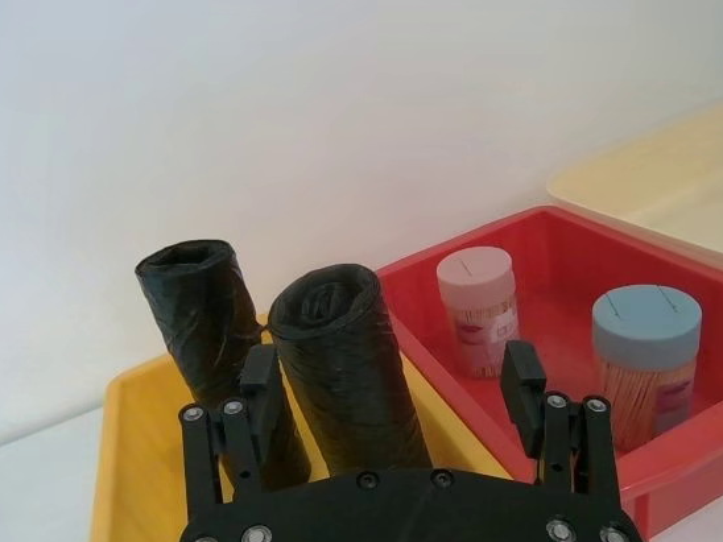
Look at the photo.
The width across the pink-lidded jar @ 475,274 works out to 4.6 centimetres.
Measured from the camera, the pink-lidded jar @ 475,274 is 35.1 centimetres away.
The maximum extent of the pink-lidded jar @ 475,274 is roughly 9.6 centimetres.
